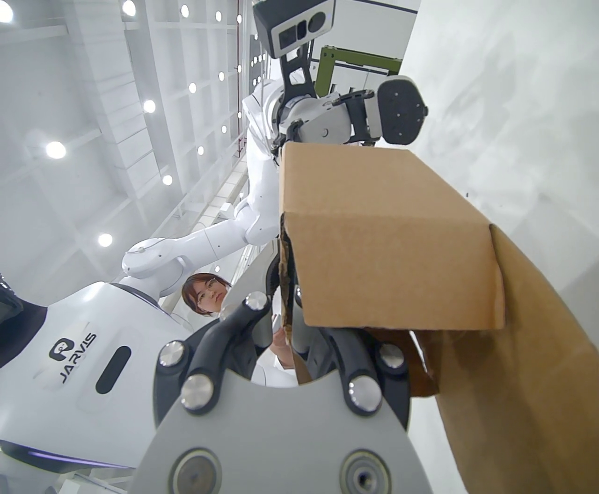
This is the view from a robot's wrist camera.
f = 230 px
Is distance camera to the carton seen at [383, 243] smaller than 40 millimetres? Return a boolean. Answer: false
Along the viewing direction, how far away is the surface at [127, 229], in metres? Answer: 4.044 metres
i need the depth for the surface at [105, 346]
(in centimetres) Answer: 31.5 centimetres
